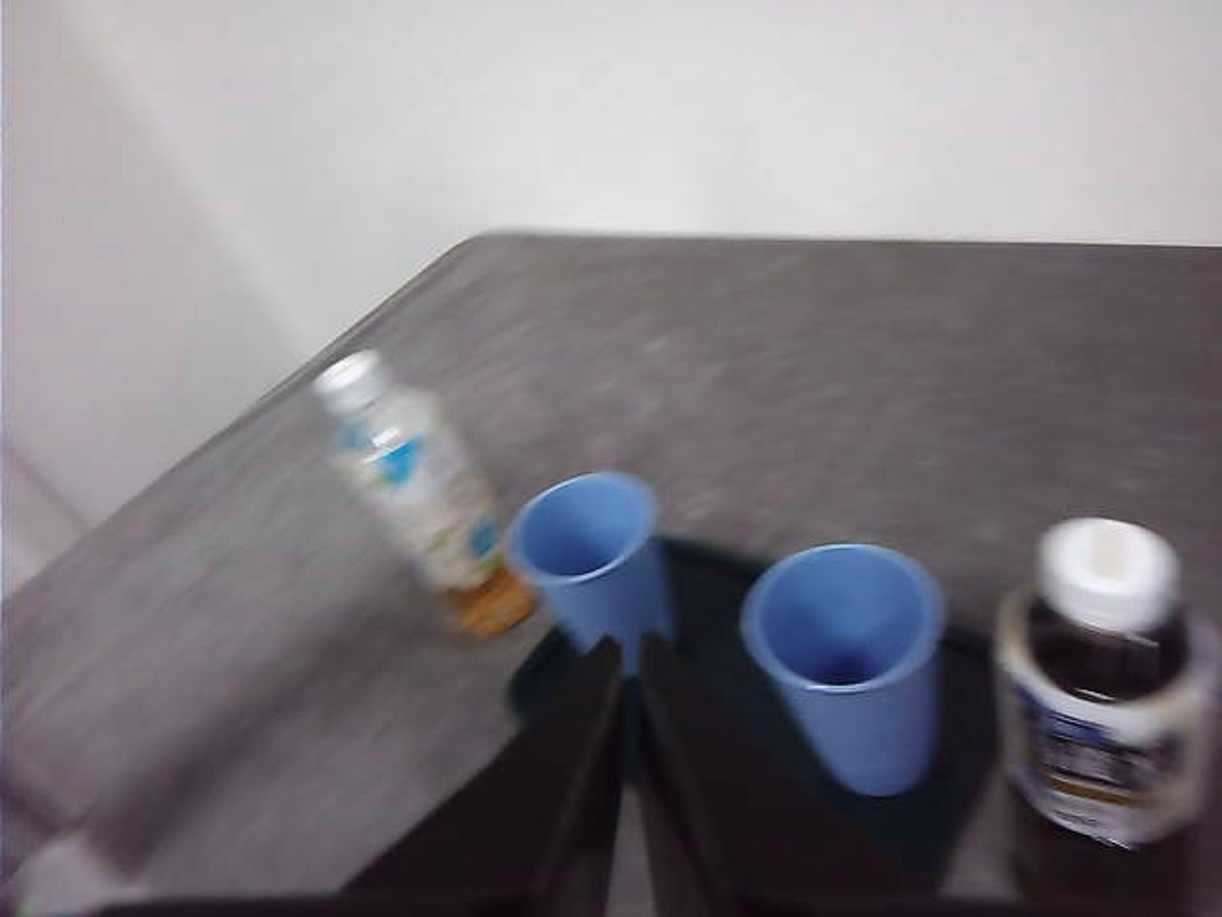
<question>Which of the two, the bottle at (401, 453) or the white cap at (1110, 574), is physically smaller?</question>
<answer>white cap</answer>
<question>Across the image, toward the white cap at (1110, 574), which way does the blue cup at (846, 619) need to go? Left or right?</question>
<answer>right</answer>
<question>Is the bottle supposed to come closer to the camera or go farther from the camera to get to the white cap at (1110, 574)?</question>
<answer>closer</answer>
